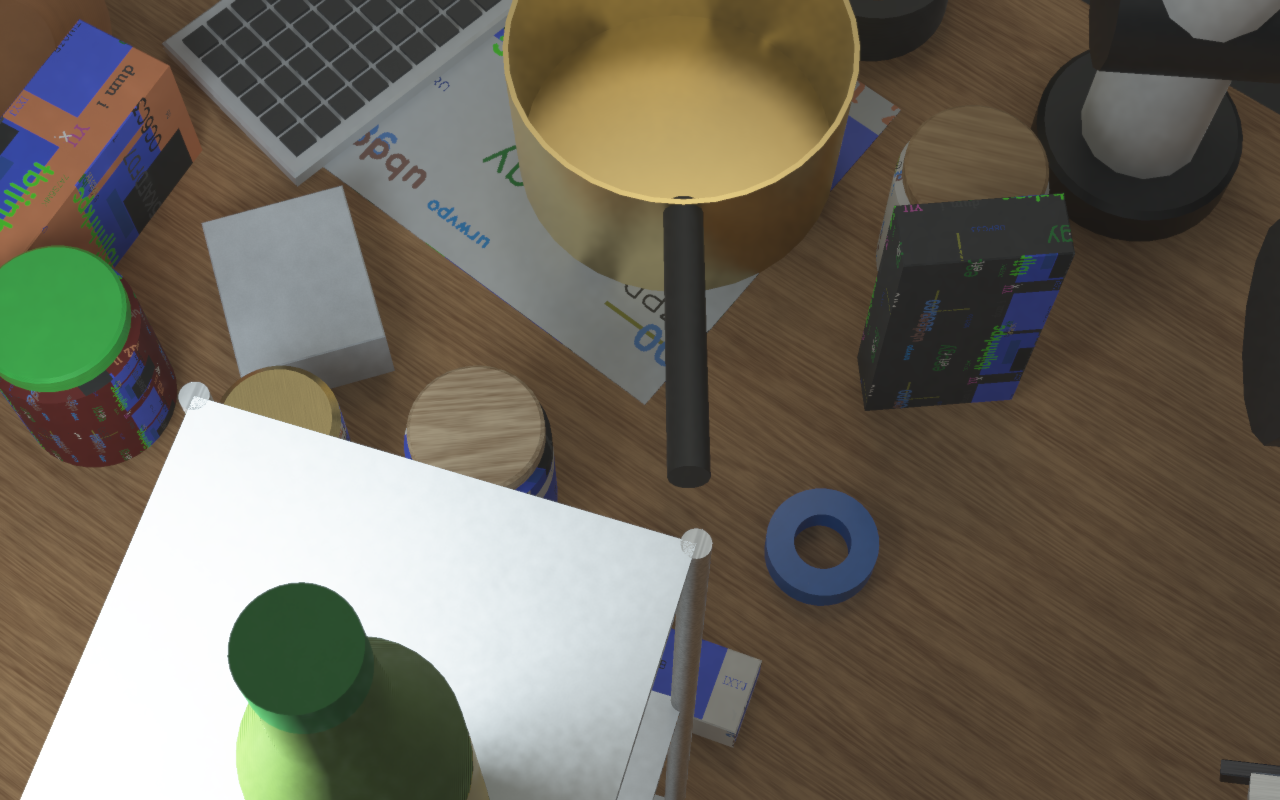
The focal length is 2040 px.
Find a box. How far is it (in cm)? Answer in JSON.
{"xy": [298, 289], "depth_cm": 115.7}
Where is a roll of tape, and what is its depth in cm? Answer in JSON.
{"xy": [836, 518], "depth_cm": 113.7}
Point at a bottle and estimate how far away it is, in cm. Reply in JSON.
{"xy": [341, 708], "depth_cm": 44.7}
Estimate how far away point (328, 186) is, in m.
1.239
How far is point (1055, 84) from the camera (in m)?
1.227
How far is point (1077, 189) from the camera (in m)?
1.201
